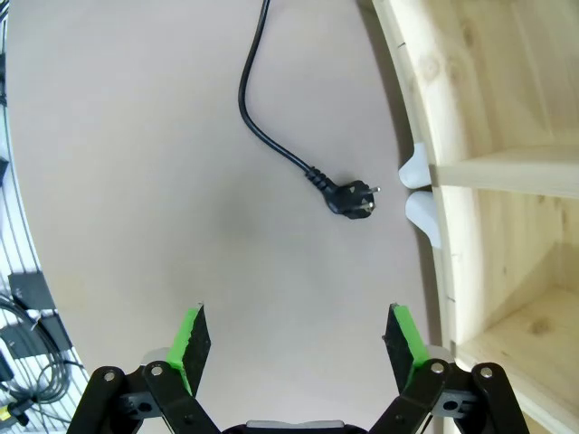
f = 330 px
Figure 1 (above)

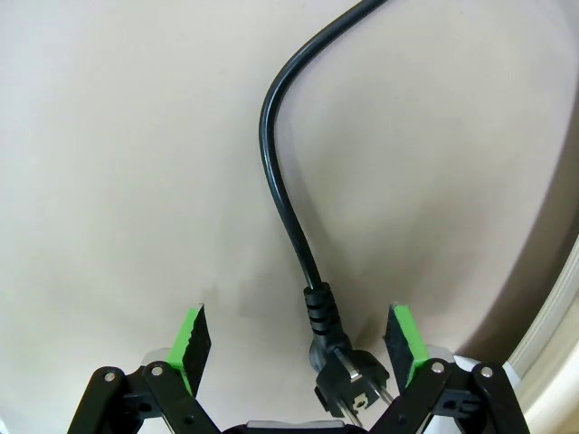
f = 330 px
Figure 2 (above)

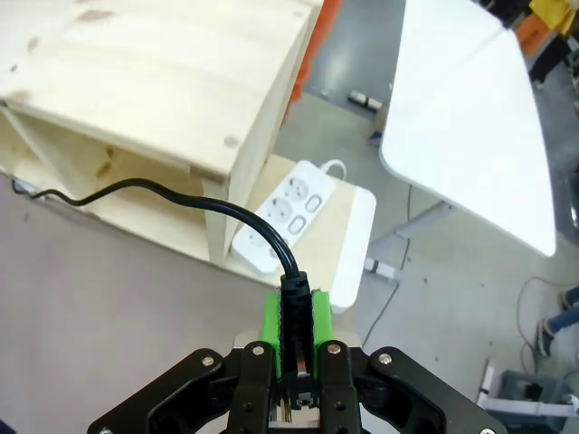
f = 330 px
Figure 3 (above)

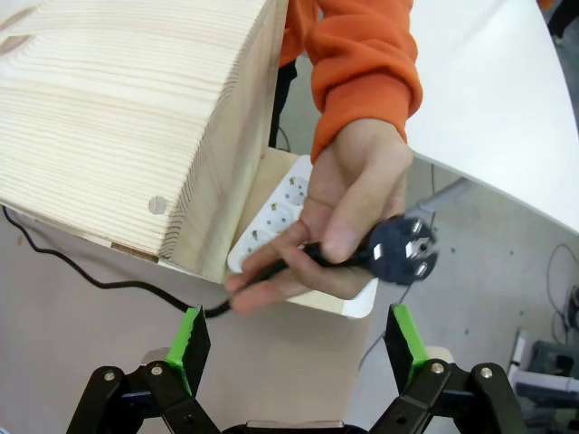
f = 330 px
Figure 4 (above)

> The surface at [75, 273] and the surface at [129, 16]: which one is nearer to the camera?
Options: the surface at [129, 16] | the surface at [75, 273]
the surface at [129, 16]
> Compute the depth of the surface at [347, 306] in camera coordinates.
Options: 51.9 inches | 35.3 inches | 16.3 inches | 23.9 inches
16.3 inches
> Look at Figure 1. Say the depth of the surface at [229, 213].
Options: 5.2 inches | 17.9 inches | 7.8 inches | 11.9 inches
11.9 inches
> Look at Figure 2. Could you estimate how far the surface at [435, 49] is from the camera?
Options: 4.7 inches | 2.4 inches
4.7 inches
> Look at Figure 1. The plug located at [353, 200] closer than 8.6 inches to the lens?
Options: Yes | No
No
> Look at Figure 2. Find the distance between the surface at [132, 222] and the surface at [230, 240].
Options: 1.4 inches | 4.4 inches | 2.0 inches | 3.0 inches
2.0 inches
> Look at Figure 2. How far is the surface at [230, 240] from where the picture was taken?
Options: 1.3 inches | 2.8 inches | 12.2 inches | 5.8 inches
5.8 inches
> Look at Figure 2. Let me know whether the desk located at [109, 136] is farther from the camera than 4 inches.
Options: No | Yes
Yes
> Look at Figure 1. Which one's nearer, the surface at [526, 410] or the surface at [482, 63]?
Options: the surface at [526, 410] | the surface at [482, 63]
the surface at [526, 410]
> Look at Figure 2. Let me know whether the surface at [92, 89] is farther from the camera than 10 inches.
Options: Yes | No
No
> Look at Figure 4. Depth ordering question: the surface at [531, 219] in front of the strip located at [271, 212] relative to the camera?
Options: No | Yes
No
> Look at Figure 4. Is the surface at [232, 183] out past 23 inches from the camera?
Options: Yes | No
No
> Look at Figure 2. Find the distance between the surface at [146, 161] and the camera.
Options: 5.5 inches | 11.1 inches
5.5 inches
